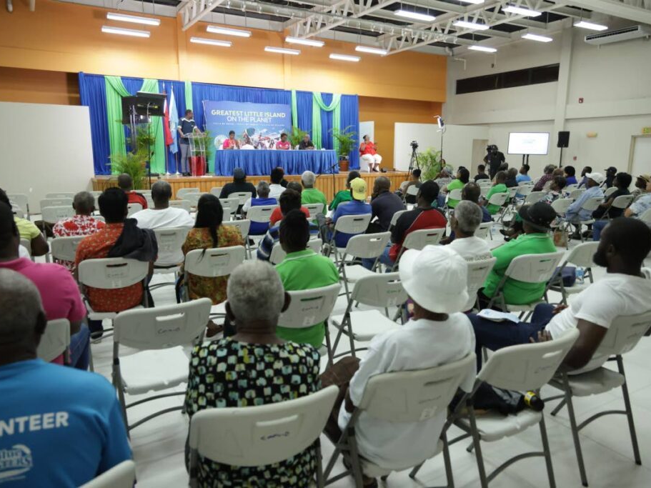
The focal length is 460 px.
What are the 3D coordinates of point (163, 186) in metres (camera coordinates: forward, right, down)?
(4.26, -1.50, -0.53)

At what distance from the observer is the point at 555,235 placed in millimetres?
6728

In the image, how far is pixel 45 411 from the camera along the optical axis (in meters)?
1.04

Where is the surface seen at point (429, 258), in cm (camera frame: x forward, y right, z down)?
(170, 38, 5)

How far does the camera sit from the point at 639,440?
2.58 m

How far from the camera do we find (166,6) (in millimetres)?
12813

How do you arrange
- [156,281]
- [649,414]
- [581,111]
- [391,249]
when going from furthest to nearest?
[581,111]
[156,281]
[391,249]
[649,414]

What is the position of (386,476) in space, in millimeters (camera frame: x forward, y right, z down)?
(2237, 296, 1120)

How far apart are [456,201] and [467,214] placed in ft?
16.0

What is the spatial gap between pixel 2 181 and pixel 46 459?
11.8 m

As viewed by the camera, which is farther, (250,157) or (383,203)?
(250,157)

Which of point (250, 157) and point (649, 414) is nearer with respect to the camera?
point (649, 414)

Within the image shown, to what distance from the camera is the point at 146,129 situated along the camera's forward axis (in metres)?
11.9

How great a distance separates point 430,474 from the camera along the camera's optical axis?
2.28 meters

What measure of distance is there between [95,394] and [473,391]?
1.38 m

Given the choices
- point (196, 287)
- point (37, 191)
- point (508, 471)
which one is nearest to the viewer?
point (508, 471)

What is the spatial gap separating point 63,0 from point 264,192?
960 cm

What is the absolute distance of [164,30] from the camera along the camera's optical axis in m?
12.9

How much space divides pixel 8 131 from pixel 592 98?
51.7ft

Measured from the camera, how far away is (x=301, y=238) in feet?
8.63

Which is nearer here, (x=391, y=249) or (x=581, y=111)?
(x=391, y=249)

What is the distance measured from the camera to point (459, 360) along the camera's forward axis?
1.70 m

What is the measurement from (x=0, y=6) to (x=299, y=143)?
26.2 feet
